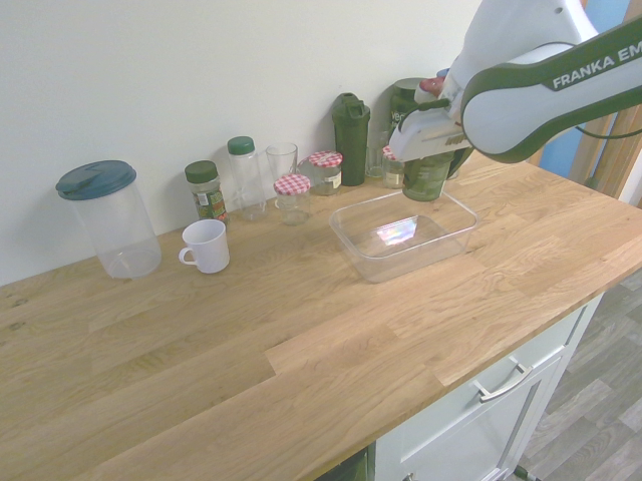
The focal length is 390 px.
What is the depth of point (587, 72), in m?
0.318
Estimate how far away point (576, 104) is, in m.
0.335
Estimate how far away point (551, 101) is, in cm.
34.7
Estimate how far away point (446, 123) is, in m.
0.548
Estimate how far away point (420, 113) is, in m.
0.533
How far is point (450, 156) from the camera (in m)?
0.681
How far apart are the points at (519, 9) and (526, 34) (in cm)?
2.8
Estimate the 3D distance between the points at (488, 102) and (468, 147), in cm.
26.6
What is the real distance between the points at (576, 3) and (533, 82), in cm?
12.9
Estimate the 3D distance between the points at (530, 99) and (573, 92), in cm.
3.5
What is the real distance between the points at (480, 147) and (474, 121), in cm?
2.9
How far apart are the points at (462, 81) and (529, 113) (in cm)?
15.7
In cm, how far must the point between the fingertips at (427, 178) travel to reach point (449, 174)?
3.8
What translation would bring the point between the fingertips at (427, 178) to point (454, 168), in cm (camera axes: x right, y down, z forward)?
4.2, -1.4, -2.0
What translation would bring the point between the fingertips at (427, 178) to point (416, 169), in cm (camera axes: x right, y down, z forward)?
-3.5, -0.5, -6.2
